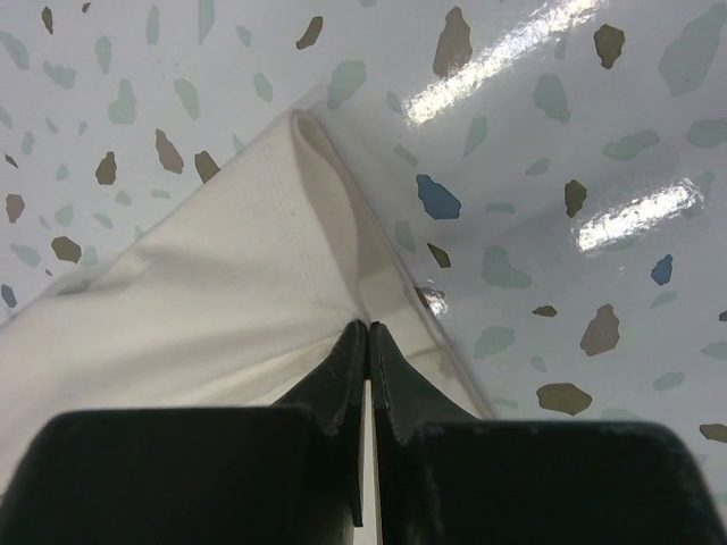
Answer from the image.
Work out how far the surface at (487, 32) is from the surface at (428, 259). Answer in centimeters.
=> 8.4
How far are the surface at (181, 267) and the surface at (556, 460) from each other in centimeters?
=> 20.4
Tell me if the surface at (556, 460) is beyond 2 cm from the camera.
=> Yes
